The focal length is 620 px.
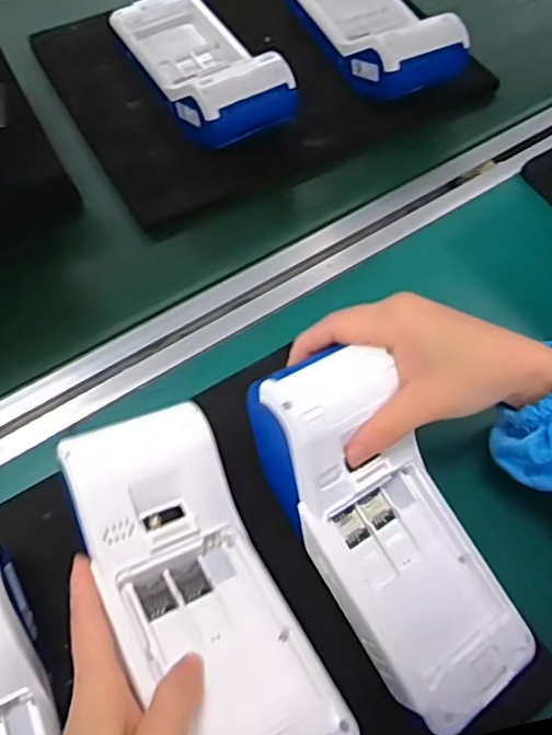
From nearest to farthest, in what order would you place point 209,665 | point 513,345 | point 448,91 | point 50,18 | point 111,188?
point 209,665, point 513,345, point 111,188, point 448,91, point 50,18

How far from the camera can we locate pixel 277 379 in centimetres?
30.8

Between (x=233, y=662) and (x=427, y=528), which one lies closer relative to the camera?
(x=233, y=662)

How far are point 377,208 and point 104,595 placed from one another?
1.207ft

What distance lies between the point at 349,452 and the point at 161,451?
97 mm

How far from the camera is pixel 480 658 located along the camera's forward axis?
314mm

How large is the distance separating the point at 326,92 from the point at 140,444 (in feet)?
1.270

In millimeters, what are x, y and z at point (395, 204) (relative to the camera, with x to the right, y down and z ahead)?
(101, -138, 520)

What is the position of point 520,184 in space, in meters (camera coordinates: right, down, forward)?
(0.202, -0.151, 0.512)

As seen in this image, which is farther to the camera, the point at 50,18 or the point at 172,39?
the point at 50,18

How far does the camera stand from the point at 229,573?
327 mm

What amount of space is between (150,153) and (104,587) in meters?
0.344

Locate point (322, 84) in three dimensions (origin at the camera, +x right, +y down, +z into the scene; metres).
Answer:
(0.042, -0.257, 0.556)

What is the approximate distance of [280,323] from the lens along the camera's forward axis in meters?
0.468

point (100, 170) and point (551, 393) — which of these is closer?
point (551, 393)

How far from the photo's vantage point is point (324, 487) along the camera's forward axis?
0.313 meters

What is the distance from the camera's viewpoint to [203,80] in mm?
451

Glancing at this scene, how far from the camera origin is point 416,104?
1.824 ft

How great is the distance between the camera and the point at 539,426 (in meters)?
0.326

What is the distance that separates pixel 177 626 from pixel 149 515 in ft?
0.180

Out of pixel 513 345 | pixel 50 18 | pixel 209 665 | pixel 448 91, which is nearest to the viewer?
pixel 209 665

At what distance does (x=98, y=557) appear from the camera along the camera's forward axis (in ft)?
0.993

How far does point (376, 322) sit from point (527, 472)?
0.395 ft
